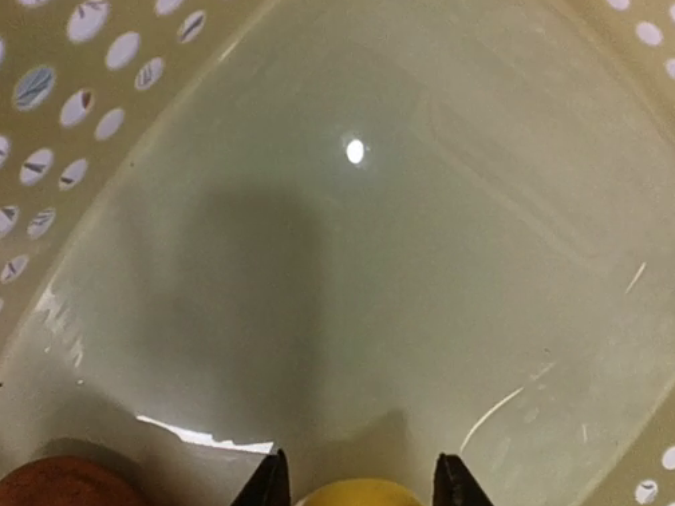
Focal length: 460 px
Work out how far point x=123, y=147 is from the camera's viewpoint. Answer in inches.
4.3 inches
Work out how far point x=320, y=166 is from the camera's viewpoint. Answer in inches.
4.7 inches
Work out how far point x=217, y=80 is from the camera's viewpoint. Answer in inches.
4.5 inches
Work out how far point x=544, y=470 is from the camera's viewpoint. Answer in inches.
5.2 inches
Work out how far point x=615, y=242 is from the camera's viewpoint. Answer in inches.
5.0 inches
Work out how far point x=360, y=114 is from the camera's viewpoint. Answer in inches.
4.7 inches
